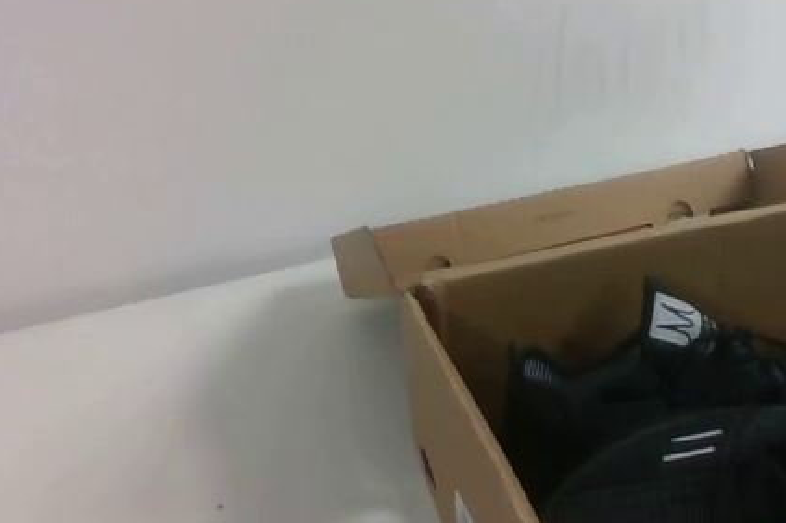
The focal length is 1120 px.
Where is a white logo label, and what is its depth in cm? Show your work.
Location: (677, 323)
Endpoints: (652, 314), (699, 330)
Size in the image = sqrt((699 - 652)^2 + (330 - 314)^2) = 50 px
True size: about 2.6 cm
Depth = focal length * true size / size in the image = 1120 * 2.6 / 50 = 58.2 cm
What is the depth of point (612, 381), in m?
0.558
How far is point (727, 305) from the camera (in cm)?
63.6
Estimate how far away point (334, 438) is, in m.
0.653
